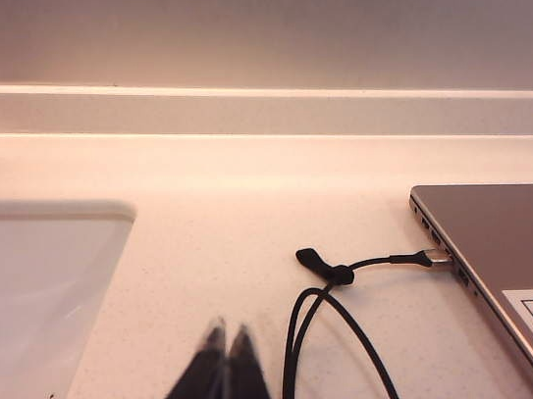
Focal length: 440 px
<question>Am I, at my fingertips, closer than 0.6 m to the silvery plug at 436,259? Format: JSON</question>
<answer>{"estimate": true}</answer>
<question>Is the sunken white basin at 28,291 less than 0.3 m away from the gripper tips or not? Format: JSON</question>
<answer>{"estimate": true}</answer>
